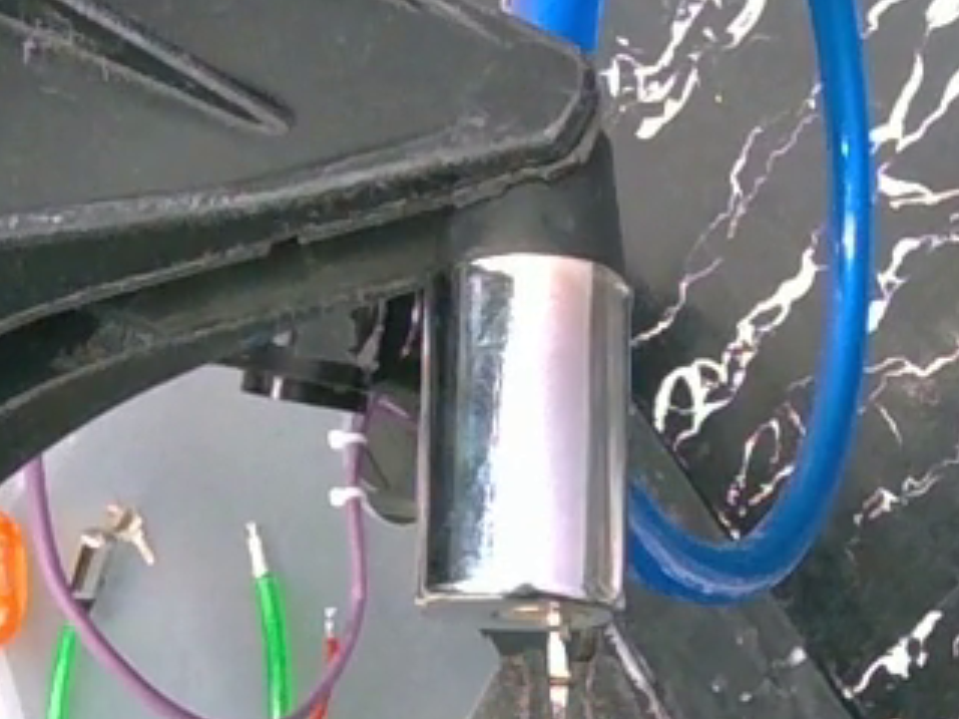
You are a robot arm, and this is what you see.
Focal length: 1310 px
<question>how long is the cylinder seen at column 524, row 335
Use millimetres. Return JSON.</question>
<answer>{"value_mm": 42}</answer>
